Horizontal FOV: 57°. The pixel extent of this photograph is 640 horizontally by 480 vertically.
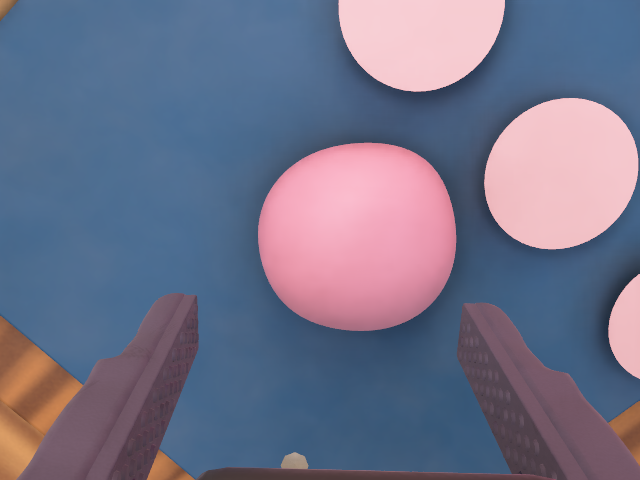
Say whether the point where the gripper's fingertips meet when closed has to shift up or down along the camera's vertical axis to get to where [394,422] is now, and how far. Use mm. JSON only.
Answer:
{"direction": "down", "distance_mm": 63}

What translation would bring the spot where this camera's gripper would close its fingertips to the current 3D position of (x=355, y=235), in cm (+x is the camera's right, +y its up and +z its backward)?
(1.0, 2.6, -3.8)

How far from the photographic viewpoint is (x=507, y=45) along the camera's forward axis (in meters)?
0.23

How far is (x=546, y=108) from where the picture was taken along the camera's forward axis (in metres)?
0.22

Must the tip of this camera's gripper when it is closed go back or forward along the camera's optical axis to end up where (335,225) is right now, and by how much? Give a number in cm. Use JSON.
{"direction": "forward", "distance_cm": 3.8}

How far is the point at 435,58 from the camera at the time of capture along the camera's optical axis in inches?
8.62

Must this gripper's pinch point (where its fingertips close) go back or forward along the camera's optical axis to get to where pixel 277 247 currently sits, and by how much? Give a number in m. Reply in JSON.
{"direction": "forward", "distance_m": 0.050}

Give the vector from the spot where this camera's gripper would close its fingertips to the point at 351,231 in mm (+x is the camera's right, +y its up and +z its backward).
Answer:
(8, 27, -38)

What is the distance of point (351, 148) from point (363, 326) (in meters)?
0.07

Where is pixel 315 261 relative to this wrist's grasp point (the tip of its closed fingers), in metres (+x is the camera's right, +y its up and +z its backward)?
(-0.004, 0.017, -0.042)

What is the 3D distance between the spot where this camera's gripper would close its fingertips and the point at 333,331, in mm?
102

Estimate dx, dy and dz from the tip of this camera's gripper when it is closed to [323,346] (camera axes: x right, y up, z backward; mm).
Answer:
(-1, -24, -103)

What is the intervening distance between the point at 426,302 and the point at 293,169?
0.07 m

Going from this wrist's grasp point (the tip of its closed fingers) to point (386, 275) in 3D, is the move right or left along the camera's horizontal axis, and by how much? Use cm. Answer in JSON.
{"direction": "right", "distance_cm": 2.1}

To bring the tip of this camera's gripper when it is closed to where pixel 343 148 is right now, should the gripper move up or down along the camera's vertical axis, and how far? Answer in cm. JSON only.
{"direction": "up", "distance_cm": 5.8}

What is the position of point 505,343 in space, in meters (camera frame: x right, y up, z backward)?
(0.044, -0.025, -0.141)

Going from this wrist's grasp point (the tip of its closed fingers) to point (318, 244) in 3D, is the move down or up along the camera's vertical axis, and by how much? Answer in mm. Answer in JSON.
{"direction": "up", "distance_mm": 23}

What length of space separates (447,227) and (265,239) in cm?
6.8

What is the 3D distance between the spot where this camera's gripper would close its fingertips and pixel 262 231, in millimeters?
70

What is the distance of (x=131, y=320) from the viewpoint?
0.27 meters
